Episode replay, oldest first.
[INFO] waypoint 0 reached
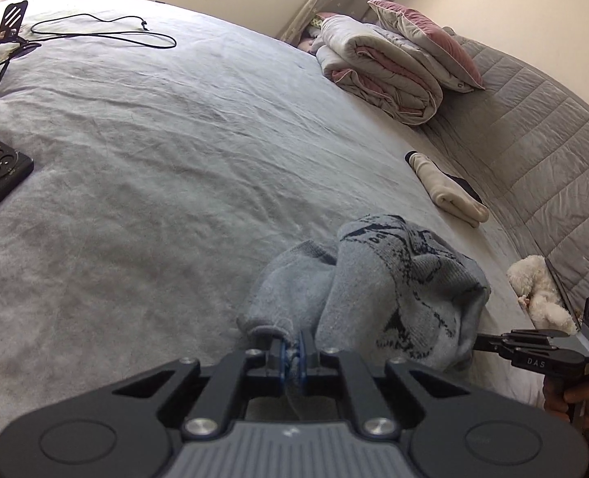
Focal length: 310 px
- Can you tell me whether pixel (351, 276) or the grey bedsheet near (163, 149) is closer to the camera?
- pixel (351, 276)
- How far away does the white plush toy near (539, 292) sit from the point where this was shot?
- approximately 57.9 centimeters
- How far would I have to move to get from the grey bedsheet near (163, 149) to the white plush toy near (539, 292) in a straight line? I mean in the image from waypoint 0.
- approximately 83.8 centimeters
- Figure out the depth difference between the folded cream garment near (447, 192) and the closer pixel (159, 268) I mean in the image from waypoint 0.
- approximately 42.0 centimeters
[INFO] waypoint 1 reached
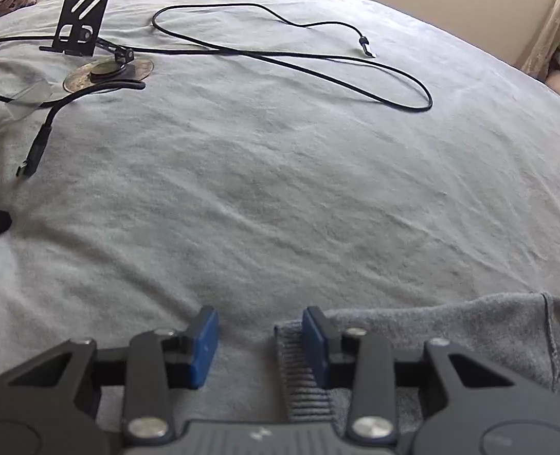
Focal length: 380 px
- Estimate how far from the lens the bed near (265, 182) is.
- approximately 24.0 centimeters
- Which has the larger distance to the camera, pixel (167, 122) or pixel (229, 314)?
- pixel (167, 122)
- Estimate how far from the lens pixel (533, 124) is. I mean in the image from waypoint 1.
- approximately 56.1 centimeters
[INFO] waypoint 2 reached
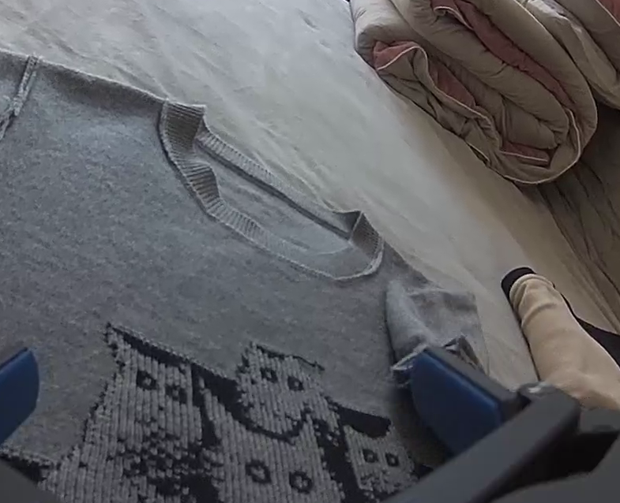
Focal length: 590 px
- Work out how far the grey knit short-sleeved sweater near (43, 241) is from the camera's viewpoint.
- approximately 23.3 centimeters
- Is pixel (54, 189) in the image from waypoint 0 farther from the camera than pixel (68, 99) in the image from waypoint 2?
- no
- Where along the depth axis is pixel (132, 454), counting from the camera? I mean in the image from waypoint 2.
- approximately 19.6 centimeters
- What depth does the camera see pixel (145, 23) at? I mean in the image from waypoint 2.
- approximately 48.2 centimeters
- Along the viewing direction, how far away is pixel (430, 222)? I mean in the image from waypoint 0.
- approximately 54.0 centimeters
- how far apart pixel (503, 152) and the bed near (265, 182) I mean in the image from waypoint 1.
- approximately 33.1 centimeters
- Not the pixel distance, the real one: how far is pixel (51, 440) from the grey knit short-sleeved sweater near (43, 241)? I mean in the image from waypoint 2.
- approximately 9.2 centimeters
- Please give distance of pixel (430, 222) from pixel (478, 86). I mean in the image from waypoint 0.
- approximately 103.4 centimeters
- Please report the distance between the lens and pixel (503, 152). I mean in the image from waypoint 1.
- approximately 40.4 centimeters
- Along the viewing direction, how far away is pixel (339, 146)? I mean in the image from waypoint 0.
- approximately 55.3 centimeters
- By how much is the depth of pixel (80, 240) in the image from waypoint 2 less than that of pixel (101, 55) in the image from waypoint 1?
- 7.4 centimeters
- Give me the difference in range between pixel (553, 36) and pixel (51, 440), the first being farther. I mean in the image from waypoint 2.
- approximately 82.2 centimeters
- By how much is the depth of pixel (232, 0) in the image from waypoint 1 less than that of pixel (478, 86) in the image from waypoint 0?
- 45.2 centimeters
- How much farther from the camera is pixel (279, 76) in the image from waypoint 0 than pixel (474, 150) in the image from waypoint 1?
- 36.1 centimeters
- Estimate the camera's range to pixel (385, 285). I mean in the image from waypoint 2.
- approximately 43.5 centimeters
